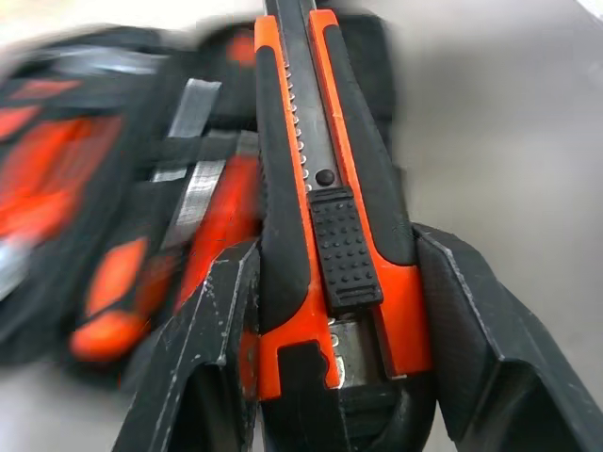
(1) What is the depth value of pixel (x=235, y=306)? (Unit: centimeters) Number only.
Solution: 6.7
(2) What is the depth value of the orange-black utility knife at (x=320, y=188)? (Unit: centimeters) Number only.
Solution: 10.4
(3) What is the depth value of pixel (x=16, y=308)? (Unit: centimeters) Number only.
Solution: 15.7
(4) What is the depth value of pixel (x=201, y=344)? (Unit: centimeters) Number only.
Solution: 6.1
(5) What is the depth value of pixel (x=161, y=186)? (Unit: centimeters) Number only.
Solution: 17.7
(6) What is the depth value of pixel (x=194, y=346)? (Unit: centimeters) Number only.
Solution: 6.1
